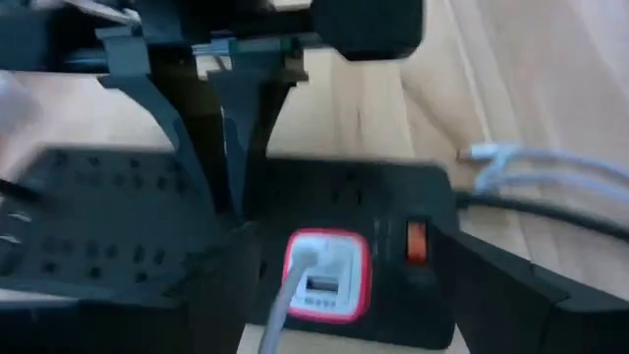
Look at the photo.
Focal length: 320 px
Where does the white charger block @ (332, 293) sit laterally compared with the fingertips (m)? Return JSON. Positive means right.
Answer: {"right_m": -0.004}
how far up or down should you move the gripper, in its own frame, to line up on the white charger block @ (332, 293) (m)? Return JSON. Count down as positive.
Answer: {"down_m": 0.026}
